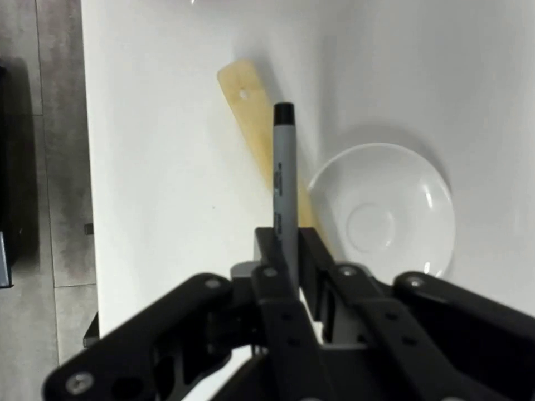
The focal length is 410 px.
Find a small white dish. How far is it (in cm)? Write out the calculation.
Position in the image: (370, 228)
Opposite edges: (319, 221), (451, 203)
Size in the image = √((451 − 319)² + (221 − 203)²) = 133 px
Real size ≈ 10.0 cm
Distance = focal length × real size ÷ size in the image = 410 × 10.0 ÷ 133 = 30.8 cm
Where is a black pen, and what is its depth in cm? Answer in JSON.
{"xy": [285, 173], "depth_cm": 16.5}
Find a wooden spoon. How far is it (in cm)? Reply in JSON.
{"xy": [244, 106], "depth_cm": 25.4}
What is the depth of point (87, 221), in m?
1.066
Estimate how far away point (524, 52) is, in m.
0.314
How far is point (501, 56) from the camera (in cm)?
31.1
